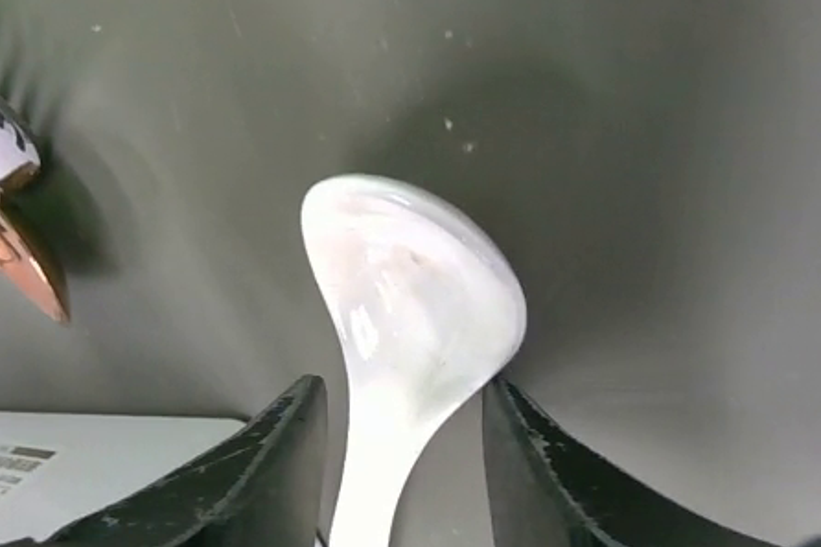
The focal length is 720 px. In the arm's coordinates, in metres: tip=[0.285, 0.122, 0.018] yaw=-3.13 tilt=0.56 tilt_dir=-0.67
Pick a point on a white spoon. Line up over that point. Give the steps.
White spoon: pixel (426, 302)
Spot straight below the gripper: (408, 384)
Offset right in the picture ≈ 0.004 m
Offset up in the picture ≈ 0.021 m
Picture right, in the arm's axes = (cos(yaw), sin(yaw)) = (cos(-3.13), sin(-3.13)) = (-1.000, -0.012)
Picture up, in the arm's axes = (-sin(yaw), cos(yaw)) = (0.012, -1.000)
Move = offset right × picture right + offset up × picture up = 0.004 × (-1.000, -0.012) + 0.021 × (0.012, -1.000) = (-0.004, -0.021) m
New position = tip + move = (0.285, 0.122) + (-0.004, -0.021) = (0.281, 0.101) m
Distance to move = √((-0.004)² + (-0.021)²) = 0.021 m
Lined up to begin with (within 0.02 m)? 0.021 ≥ 0.02, so no
